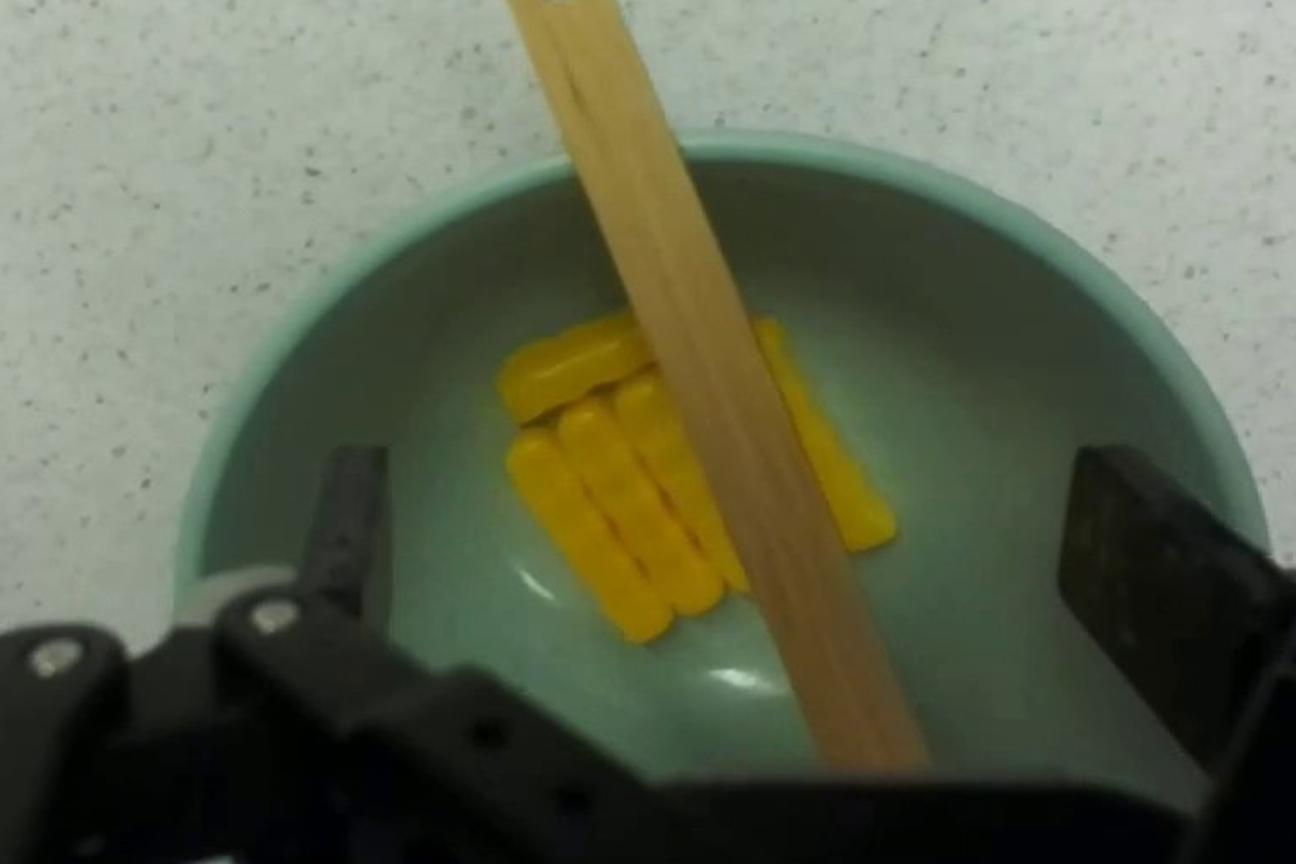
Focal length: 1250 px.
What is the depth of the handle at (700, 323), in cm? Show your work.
Real span ≈ 1.2 cm
Opposite edges: (651, 344), (742, 306)
Apparent span = √((742 - 651)² + (344 - 306)²) = 99 px
Depth = focal length × real span / apparent span = 1250 × 1.2 / 99 = 15.2 cm
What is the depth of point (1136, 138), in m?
0.24
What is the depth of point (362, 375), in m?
0.22
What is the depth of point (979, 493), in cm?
23.1
